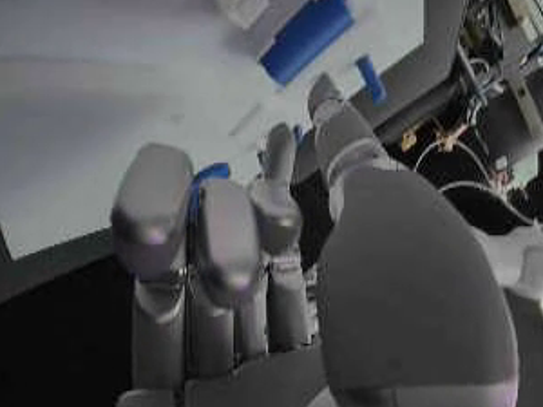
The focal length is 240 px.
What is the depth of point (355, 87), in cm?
33.0
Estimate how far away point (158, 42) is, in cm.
10.7
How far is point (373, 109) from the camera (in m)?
0.502
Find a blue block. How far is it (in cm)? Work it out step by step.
Pixel: (306, 37)
Opposite edges: (292, 18), (323, 51)
Size in the image = √((323 - 292)² + (51 - 18)²) = 45 px
Actual size ≈ 2.5 cm
Depth = focal length × actual size / size in the image = 240 × 2.5 / 45 = 13.3 cm
